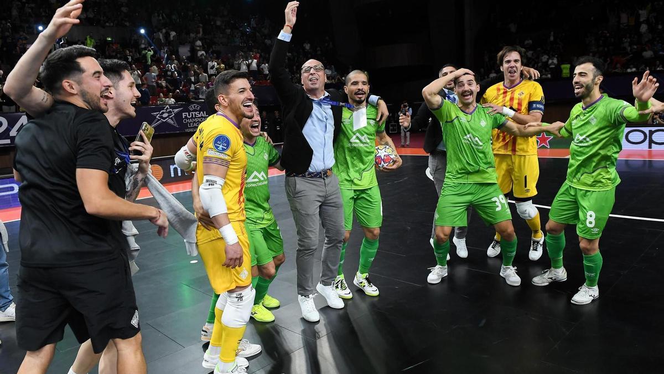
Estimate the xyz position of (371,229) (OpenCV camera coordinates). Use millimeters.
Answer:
(386, 421, 4582)

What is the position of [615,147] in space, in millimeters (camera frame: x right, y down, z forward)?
(2542, -353, 4164)

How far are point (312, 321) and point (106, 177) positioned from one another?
8.05ft

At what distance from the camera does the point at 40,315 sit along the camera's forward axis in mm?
2254

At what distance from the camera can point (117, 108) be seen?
281 centimetres

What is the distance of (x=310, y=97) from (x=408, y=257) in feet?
8.20

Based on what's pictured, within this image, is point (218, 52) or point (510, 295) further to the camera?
point (218, 52)

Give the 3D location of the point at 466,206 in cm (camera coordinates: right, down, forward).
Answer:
(134, 20, 462)

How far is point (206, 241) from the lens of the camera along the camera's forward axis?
10.1 ft

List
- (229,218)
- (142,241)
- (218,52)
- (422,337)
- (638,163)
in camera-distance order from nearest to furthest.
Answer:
(229,218) → (422,337) → (142,241) → (638,163) → (218,52)

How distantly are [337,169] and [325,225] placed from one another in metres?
0.60

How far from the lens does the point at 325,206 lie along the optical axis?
4.21m

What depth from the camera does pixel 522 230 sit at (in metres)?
6.55

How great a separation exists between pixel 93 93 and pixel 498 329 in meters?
3.40

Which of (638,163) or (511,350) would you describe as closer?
(511,350)

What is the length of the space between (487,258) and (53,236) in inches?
184

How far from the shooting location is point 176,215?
9.41ft

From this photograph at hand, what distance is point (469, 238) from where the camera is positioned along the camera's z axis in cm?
638

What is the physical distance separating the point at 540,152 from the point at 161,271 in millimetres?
11810

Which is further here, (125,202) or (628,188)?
(628,188)

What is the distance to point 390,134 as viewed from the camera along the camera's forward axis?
23.9 meters

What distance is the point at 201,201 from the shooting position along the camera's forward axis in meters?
2.84

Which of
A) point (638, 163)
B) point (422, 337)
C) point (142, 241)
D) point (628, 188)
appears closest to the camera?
point (422, 337)
